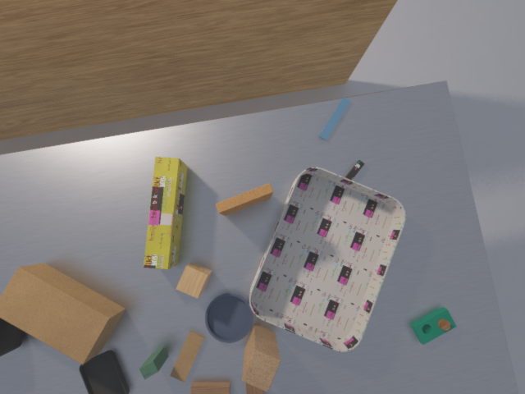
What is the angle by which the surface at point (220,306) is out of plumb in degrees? 90°.
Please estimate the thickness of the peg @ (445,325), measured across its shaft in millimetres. 21 mm.
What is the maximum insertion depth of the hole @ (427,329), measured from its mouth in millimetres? 9 mm.
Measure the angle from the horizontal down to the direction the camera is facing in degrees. 85°.
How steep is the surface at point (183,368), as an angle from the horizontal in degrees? 0°.
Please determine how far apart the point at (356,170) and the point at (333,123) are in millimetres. 119 mm.
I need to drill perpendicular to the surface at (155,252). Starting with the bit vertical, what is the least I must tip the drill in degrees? 0°.
